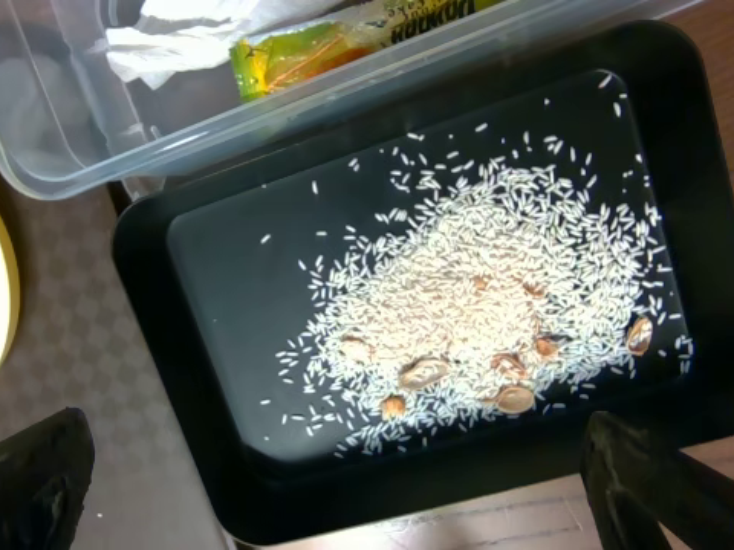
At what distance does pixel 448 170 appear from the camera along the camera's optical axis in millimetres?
256

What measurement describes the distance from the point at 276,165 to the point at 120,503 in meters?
0.226

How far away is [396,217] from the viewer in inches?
10.25

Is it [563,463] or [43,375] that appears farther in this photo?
[43,375]

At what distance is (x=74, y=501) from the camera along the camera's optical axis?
8.6 centimetres

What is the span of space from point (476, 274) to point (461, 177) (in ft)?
0.165

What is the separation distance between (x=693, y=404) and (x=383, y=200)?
18.9 cm

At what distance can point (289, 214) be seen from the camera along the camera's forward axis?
0.859ft

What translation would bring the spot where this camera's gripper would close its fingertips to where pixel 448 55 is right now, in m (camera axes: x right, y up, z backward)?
(0.034, 0.105, -0.067)

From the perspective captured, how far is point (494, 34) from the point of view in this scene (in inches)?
6.02

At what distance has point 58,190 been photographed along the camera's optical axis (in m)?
0.163

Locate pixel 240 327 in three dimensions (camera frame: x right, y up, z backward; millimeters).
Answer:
(-71, -29, -273)

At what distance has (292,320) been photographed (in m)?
0.271

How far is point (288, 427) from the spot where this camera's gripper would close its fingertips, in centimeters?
19.9

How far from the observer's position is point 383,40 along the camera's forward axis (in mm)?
226

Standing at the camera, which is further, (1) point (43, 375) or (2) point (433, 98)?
(1) point (43, 375)

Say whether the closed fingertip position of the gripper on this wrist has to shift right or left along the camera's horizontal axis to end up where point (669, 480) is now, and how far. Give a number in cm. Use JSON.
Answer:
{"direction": "right", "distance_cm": 5.1}

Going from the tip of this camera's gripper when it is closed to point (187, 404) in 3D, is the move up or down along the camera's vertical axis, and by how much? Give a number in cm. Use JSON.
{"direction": "down", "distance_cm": 3.3}

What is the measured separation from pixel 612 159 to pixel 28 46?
269 millimetres

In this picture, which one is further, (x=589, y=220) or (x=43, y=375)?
(x=43, y=375)

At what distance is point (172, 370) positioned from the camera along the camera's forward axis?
0.814ft

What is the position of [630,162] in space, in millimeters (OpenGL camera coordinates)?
(130, 56, -253)

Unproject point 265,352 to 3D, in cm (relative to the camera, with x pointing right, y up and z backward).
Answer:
(-5.7, -4.3, -27.5)

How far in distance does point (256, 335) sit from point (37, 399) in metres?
0.143

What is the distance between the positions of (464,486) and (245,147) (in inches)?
8.05
